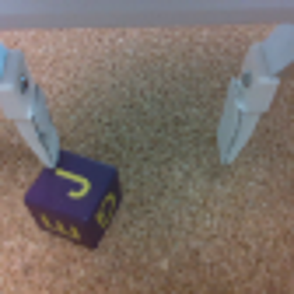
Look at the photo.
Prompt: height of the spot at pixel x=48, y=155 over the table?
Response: 4.3 cm

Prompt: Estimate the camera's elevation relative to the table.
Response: 19.2 cm

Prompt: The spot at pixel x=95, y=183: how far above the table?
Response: 3.5 cm

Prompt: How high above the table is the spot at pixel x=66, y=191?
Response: 3.5 cm

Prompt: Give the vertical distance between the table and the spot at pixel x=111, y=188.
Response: 2.7 cm

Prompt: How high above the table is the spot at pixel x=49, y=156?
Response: 4.2 cm

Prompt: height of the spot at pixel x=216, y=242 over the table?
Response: 0.0 cm

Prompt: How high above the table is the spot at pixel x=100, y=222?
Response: 1.7 cm

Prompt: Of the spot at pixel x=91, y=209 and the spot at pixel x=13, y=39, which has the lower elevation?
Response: the spot at pixel x=13, y=39

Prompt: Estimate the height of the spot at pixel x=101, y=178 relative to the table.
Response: 3.5 cm

